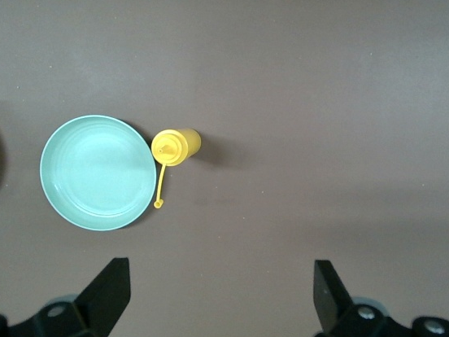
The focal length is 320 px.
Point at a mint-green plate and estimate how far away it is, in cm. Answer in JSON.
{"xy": [98, 163], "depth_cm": 54.8}
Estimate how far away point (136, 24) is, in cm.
52.6
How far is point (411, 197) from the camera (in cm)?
55.0
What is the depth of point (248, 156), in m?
0.55
